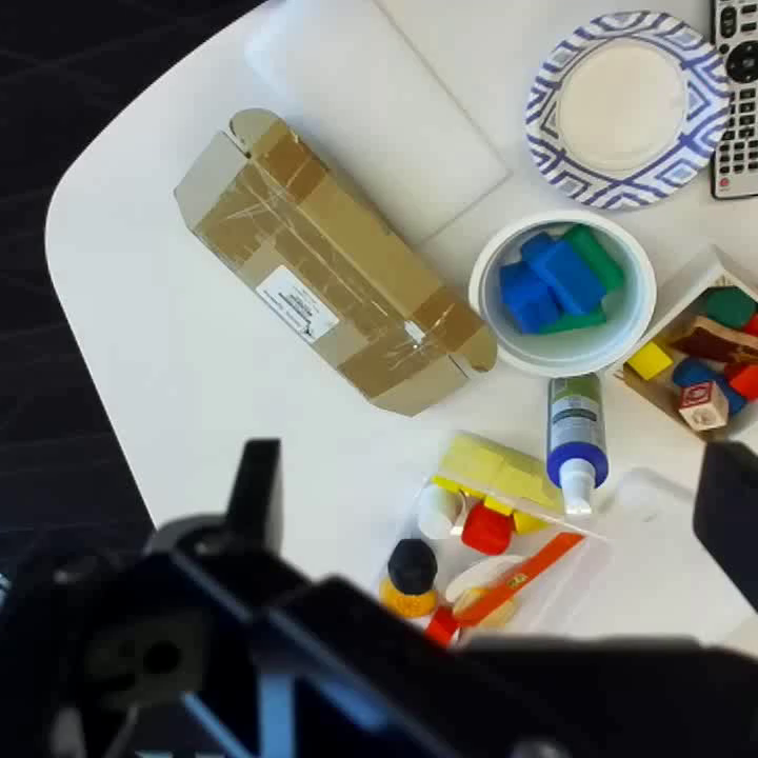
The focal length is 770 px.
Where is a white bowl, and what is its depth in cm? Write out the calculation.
Pixel: (569, 354)
Edges: (495, 332), (641, 248)
Size in pixels = sqrt((641 - 495)**2 + (332 - 248)**2) = 168 px
True size ~ 14.1 cm
Depth = focal length * true size / size in pixels = 770 * 14.1 / 168 = 64.6 cm
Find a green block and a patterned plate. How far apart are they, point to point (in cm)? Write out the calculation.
Green block: pixel (577, 235), depth ~ 65.7 cm
Patterned plate: pixel (611, 187), depth ~ 64.6 cm
Difference across the image ~ 4.5 cm
Depth difference = 65.7 - 64.6 = 1.1 cm
Straight-line distance = sqrt(difference across the image**2 + depth difference**2) = sqrt(4.5**2 + 1.1**2) = 4.6 cm
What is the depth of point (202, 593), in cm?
10.6
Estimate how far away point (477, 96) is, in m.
0.655
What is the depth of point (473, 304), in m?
0.682
